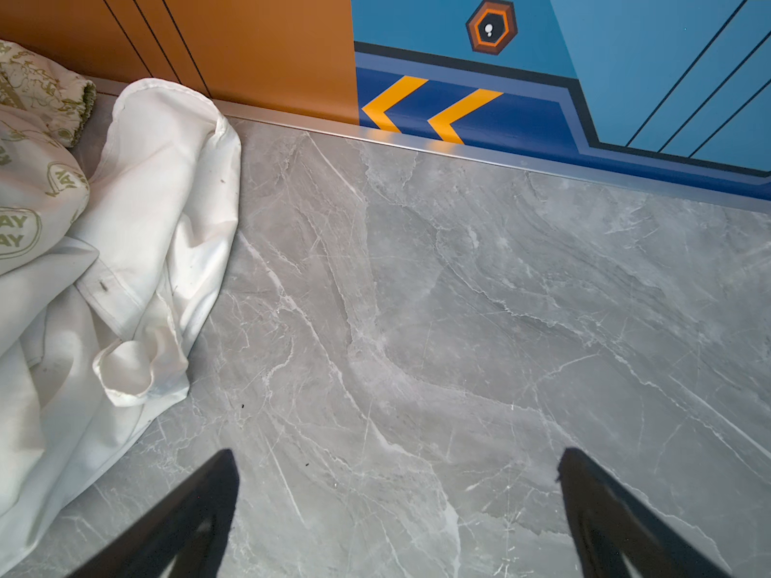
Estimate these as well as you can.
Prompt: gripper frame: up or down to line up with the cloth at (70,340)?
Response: Down

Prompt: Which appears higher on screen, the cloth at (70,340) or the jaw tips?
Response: The cloth at (70,340)

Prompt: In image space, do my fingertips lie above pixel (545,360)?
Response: No

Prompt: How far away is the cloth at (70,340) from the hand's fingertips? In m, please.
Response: Around 0.275 metres

